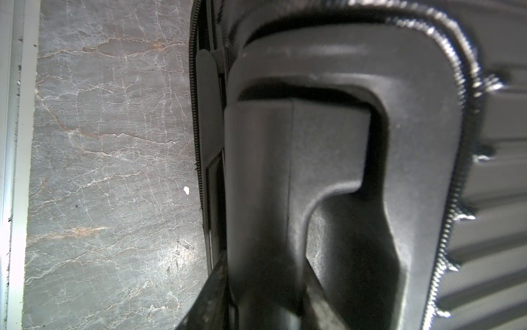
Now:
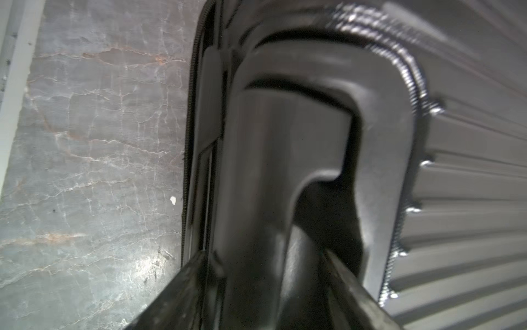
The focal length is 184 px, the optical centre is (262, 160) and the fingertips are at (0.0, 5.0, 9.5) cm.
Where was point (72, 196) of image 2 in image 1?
[91, 191]
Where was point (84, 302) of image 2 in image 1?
[114, 289]
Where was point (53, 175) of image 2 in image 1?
[71, 172]
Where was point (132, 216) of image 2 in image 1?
[149, 208]
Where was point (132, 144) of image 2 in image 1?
[141, 136]
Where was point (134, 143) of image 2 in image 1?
[143, 135]
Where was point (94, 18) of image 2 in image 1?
[89, 9]
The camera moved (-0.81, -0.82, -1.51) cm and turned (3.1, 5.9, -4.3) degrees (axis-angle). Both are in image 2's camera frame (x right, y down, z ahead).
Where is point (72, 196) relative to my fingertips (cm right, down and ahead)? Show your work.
Same point in image 1: (91, 191)
Lens distortion: small
Without the rotation = (91, 191) rotated by (-3.1, -5.9, 4.3) degrees = (47, 190)
Shift in x = 47 - 72 = -25 px
Pixels from centre = 47 - 262 = -215 px
Depth = (focal length × move right - pixels from centre × move ahead) / shift = (184 × (-0.81) - (-215) × (-1.51)) / (-25) = (-149.04 - 324.65) / (-25) = -473.69 / (-25) = 18.9 cm
Right of the camera ≈ -19.6 cm
Down from the camera ≈ 3.5 cm
From the fingertips = (right, down, depth) - fingertips = (-19.6, 3.5, 18.9) - (0.0, 5.0, 9.5) = (-19.6, -1.5, 9.4) cm
Between the fingers? no
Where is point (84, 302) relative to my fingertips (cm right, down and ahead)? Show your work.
Same point in image 1: (114, 289)
Lens distortion: small
Without the rotation = (114, 289) rotated by (-3.1, -5.9, 4.3) degrees = (61, 305)
Shift in x = 61 - 84 = -23 px
Pixels from centre = 61 - 262 = -201 px
Depth = (focal length × move right - pixels from centre × move ahead) / shift = (184 × (-0.81) - (-201) × (-1.51)) / (-23) = (-149.04 - 303.51) / (-23) = -452.55 / (-23) = 19.7 cm
Right of the camera ≈ -19.2 cm
Down from the camera ≈ 14.2 cm
From the fingertips = (right, down, depth) - fingertips = (-19.2, 14.2, 19.7) - (0.0, 5.0, 9.5) = (-19.2, 9.2, 10.2) cm
Between the fingers? no
